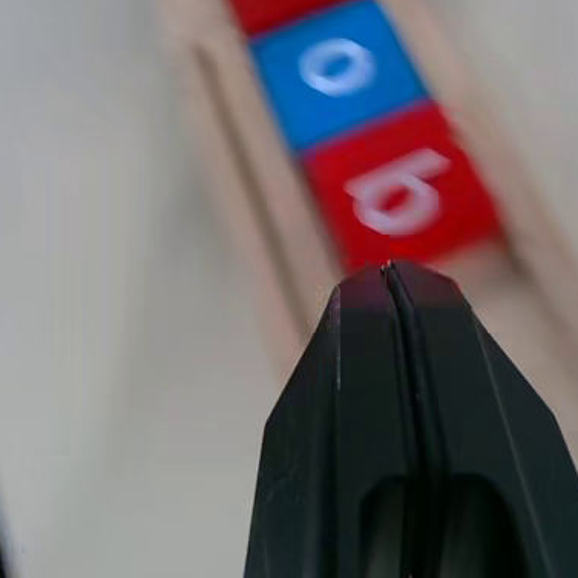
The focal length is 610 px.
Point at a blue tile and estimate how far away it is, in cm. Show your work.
Position in the image: (336, 69)
Opposite edges: (270, 97), (399, 44)
Span in pixels = sqrt((399 - 270)^2 + (97 - 44)^2) = 139 px
Physical span ≈ 3.1 cm
Depth = focal length * physical span / span in pixels = 610 * 3.1 / 139 = 13.6 cm
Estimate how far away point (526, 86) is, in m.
0.14
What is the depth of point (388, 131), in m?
0.13
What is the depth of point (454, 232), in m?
0.12
